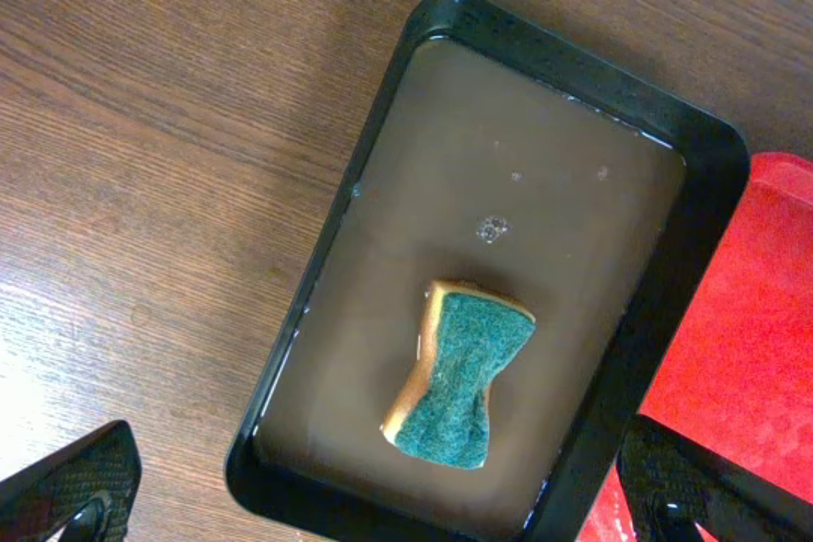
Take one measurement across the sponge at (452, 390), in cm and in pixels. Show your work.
Real span ≈ 9.3 cm
Endpoints: (429, 460), (487, 292)
Span in the image = √((487 - 429)² + (460 - 292)²) = 178 px
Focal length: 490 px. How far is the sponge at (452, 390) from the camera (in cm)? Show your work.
Depth = focal length · real span / span in the image = 490 · 9.3 / 178 = 25.6 cm
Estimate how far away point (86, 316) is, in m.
0.262
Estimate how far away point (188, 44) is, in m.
0.253
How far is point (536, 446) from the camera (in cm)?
28.9
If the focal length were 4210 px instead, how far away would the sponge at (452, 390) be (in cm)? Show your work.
Depth = focal length · real span / span in the image = 4210 · 9.3 / 178 = 220.0 cm
